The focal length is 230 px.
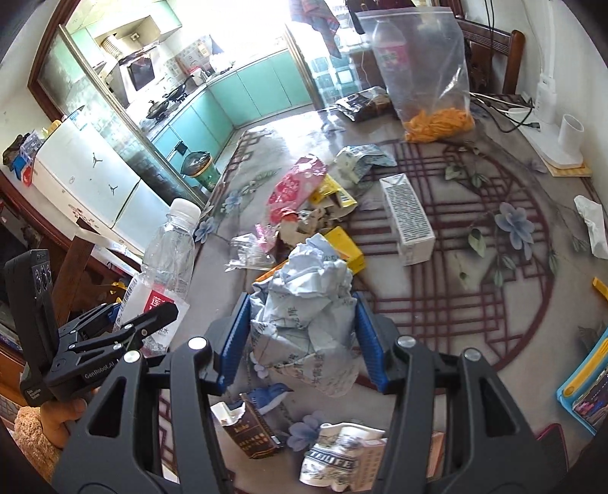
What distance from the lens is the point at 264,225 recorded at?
39.4 centimetres

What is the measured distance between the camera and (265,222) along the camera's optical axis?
396mm

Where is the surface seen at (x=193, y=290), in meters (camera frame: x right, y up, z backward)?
(-0.201, -0.096, -0.391)

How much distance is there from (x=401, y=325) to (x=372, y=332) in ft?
0.61

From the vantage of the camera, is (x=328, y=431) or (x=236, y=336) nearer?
(x=236, y=336)

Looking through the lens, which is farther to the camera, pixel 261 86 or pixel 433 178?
pixel 261 86

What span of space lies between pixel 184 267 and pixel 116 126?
1864 mm

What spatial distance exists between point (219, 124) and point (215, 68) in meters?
0.77

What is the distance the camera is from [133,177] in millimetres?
1423

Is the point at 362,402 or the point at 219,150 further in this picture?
the point at 219,150

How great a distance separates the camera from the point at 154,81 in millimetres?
1851

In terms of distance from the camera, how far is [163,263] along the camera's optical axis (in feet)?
0.58

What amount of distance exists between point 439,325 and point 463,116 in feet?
1.22

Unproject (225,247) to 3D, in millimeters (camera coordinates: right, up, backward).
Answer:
(-144, -16, -419)

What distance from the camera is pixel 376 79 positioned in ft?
2.74

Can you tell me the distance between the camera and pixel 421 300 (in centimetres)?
24.4

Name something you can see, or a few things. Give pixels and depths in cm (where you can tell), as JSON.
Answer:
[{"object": "blue tray", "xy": [585, 384]}, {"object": "yellow box", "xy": [348, 247], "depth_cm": 27.8}, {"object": "patterned table", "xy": [494, 304], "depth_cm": 19.9}, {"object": "milk carton", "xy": [409, 217], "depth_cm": 25.0}, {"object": "pink wrapper", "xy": [293, 190], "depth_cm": 33.2}]

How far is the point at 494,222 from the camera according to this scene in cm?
24.7
